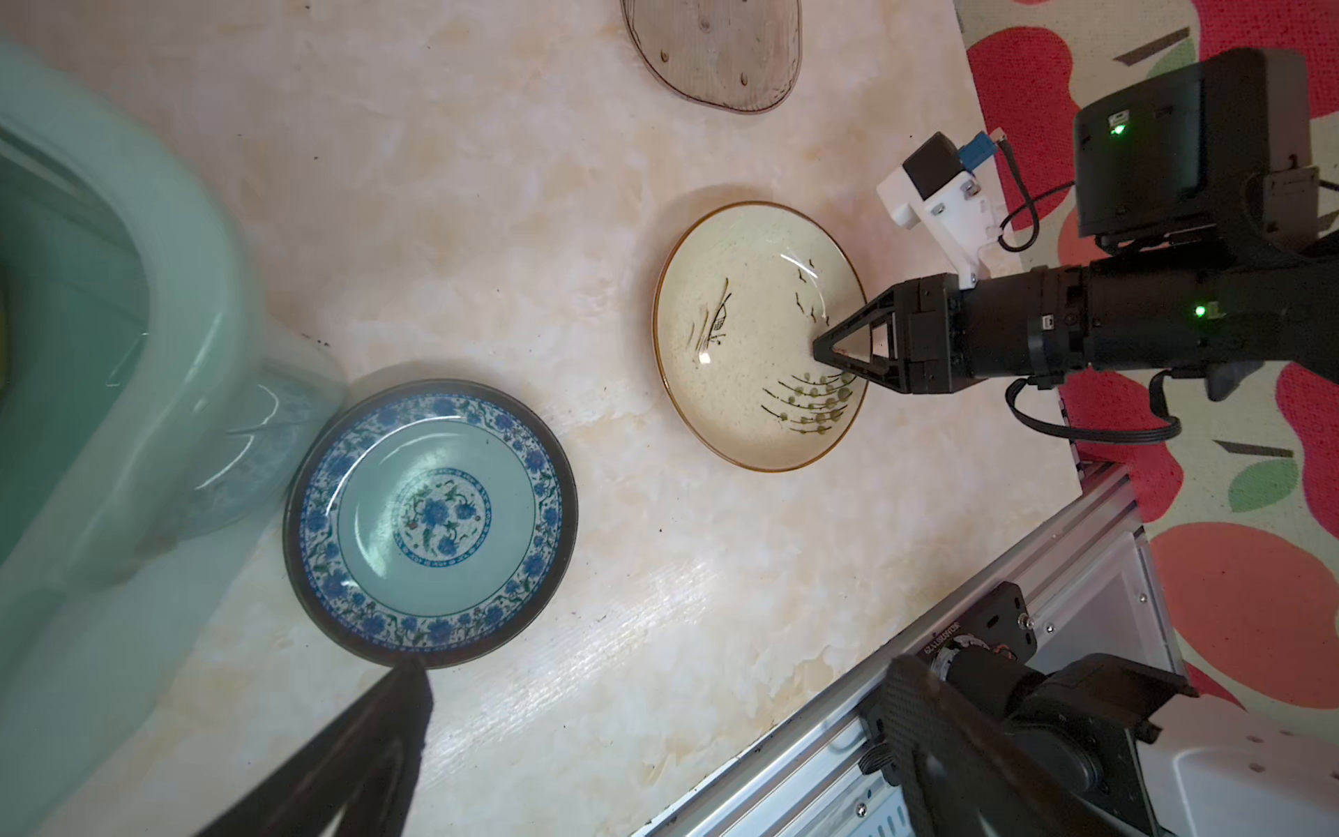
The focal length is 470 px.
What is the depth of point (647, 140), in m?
0.335
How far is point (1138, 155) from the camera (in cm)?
21.2
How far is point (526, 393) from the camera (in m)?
0.300
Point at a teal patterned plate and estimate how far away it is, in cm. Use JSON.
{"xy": [429, 521], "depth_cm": 27.5}
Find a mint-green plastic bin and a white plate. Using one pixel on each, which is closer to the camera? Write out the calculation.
Mint-green plastic bin: pixel (164, 402), depth ≈ 9.1 cm
White plate: pixel (760, 283), depth ≈ 36.2 cm
Compare the depths: 9.1 < 36.2
Closer to the camera: mint-green plastic bin
